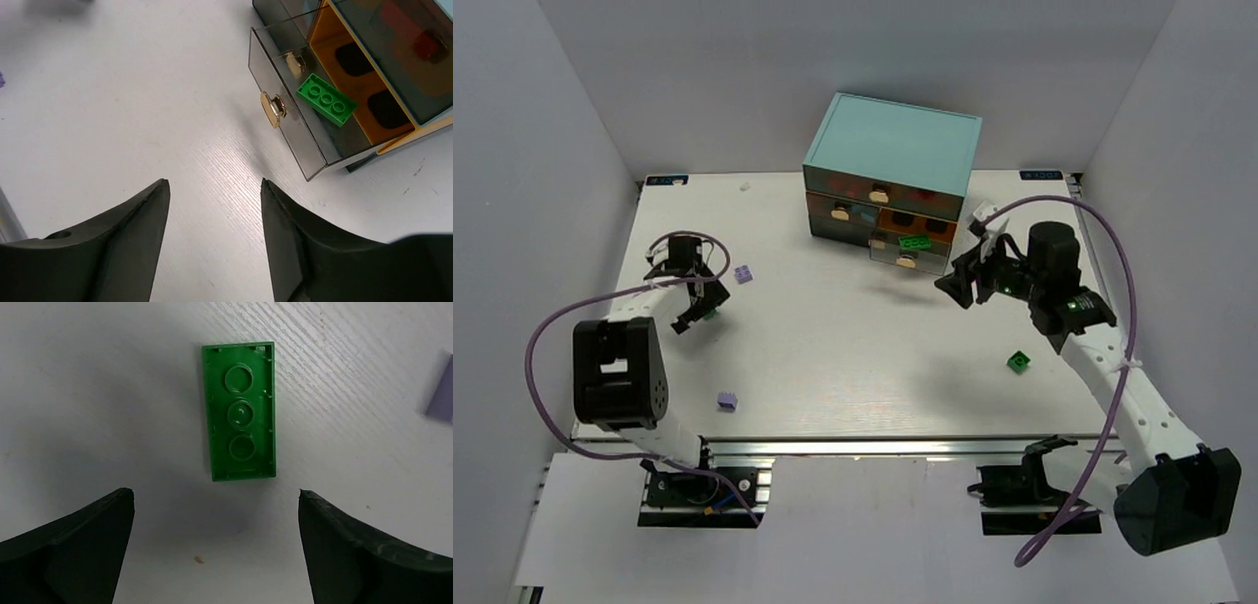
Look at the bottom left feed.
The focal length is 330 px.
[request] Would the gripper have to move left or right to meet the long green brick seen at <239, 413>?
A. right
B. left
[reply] A
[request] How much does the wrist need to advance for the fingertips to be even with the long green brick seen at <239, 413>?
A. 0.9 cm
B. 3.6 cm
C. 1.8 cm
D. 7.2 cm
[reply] B
